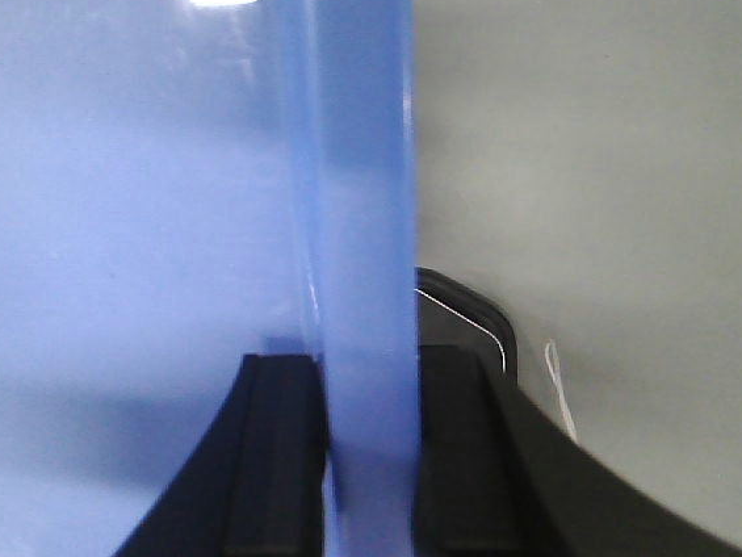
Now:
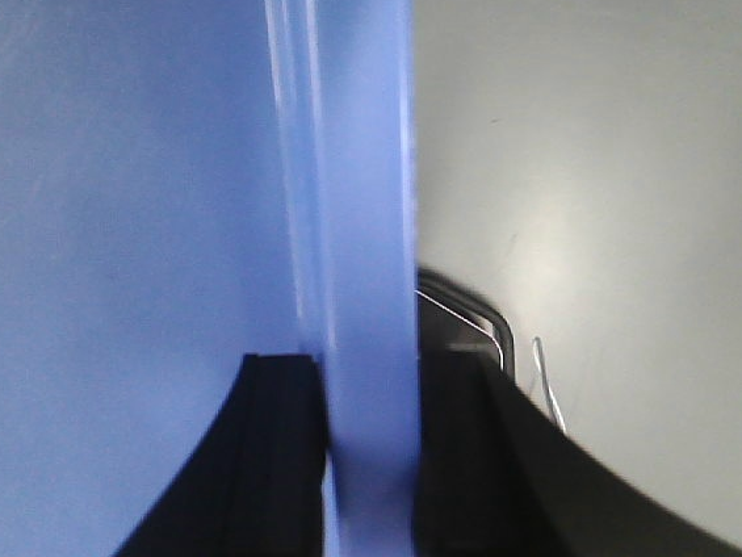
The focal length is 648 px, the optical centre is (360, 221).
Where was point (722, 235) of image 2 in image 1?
[725, 237]
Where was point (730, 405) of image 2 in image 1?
[732, 407]
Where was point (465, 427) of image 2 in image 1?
on the gripper
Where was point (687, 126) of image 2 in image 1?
[689, 128]
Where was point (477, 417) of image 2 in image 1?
on the gripper
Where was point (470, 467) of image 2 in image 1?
on the gripper
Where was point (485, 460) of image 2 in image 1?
on the gripper
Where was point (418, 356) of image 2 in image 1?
on the gripper
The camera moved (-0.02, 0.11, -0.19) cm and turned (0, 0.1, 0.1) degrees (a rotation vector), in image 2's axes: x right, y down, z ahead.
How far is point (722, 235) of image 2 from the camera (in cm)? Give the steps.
Match in image 1: (725, 237)
Lens distortion: small
Without the rotation = (725, 237) rotated by (0, -0.1, -0.1) degrees = (724, 236)
Parallax in x = 724 - 722 = 2 px, too small to triangulate
Estimated depth ≈ 96.0 cm
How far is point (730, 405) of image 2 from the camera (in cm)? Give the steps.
Match in image 1: (732, 407)
Lens distortion: small
Without the rotation = (732, 407) rotated by (0, -0.1, -0.1) degrees = (731, 406)
Parallax in x = 731 - 730 = 1 px, too small to triangulate
Estimated depth ≈ 98.2 cm
